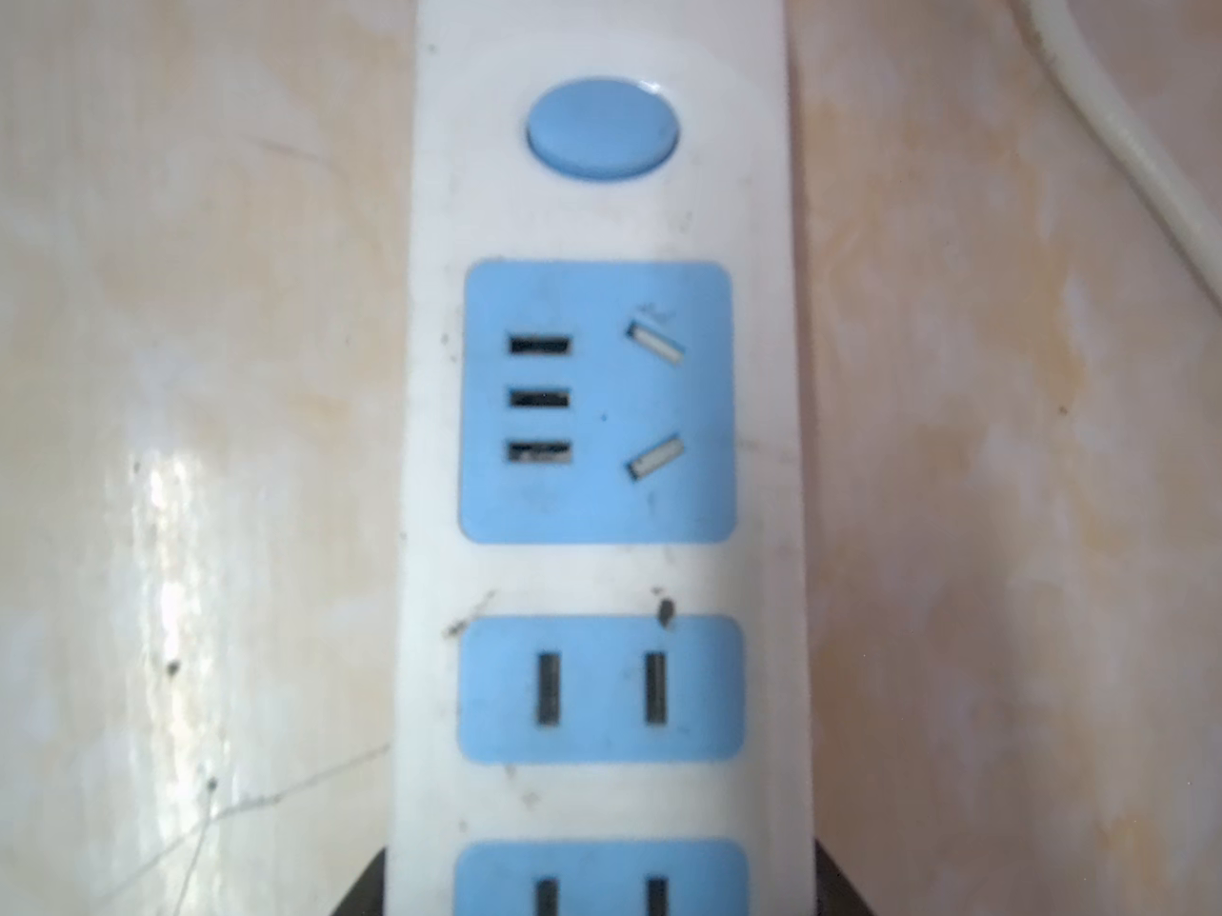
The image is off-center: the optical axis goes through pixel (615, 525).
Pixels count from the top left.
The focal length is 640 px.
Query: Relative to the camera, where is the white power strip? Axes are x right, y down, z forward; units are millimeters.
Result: 1, 8, 77
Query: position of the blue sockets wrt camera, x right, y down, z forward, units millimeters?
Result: 0, -12, 80
